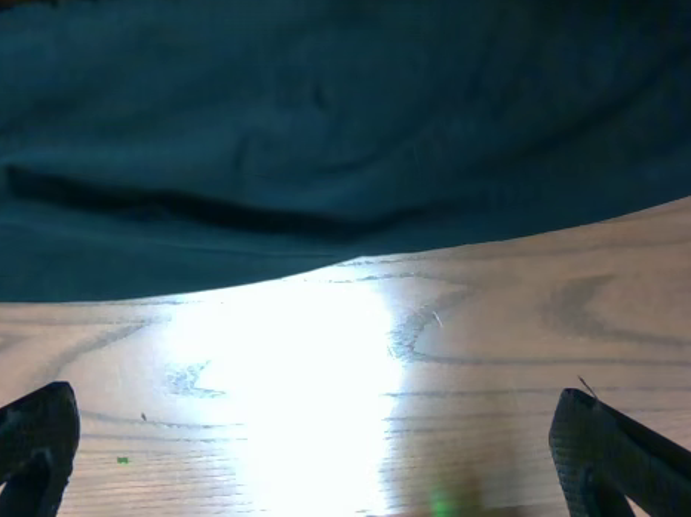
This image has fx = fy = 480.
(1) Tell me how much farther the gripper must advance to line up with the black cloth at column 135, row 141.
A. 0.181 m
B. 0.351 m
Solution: A
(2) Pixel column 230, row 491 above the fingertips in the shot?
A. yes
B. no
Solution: B
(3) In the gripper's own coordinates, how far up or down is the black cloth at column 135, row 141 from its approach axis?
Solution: up: 0.017 m
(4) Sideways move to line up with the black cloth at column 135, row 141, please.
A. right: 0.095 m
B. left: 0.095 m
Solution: B
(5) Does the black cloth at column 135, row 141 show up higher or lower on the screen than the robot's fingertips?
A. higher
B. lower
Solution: A
